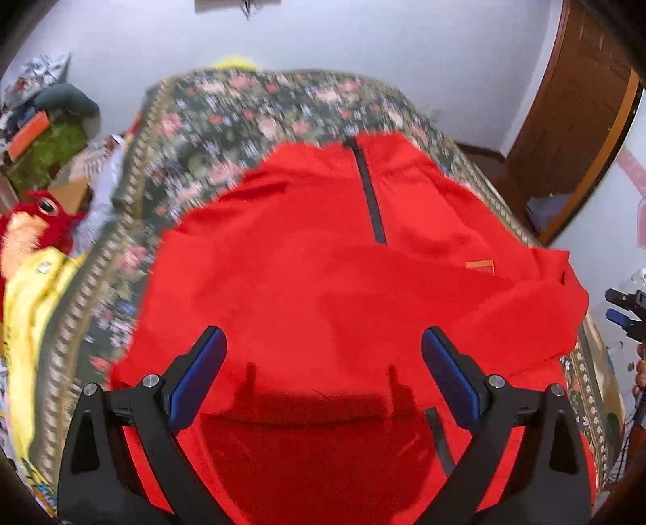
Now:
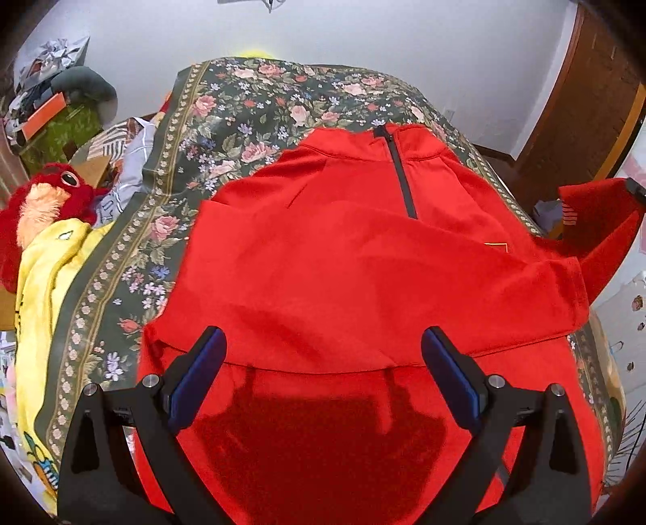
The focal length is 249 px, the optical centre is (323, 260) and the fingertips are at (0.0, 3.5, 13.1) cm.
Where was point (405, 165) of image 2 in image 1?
[374, 181]
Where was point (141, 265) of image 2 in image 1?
[110, 301]
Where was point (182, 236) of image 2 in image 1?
[148, 270]
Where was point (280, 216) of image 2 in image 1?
[239, 247]
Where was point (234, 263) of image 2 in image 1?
[194, 300]
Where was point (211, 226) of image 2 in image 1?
[172, 260]
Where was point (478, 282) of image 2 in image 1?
[458, 309]
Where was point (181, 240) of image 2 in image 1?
[147, 275]
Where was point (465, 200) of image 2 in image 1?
[445, 214]
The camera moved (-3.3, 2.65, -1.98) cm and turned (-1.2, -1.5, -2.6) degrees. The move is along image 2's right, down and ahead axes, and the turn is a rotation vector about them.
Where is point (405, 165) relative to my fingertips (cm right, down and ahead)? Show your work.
Same point in image 1: (374, 181)
Lens distortion: too large to triangulate
Estimated depth ≈ 28.6 cm
Right of the camera ≈ 10.3 cm
Down from the camera ≈ -12.0 cm
Offset = (right, down, depth) - fingertips = (10.3, -12.0, 28.6) - (0.0, 3.5, 13.1) = (10.3, -15.5, 15.5) cm
Would the fingertips close on that exact spot? no
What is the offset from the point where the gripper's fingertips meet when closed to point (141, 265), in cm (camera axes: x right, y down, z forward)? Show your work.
Same point in image 1: (110, 301)
Lens distortion: too large to triangulate
Estimated depth ≈ 24.4 cm
Right of the camera ≈ -22.4 cm
Down from the camera ≈ 0.6 cm
Offset = (right, down, depth) - fingertips = (-22.4, 0.6, 24.4) - (0.0, 3.5, 13.1) = (-22.4, -2.9, 11.3) cm
Would the fingertips close on that exact spot? no
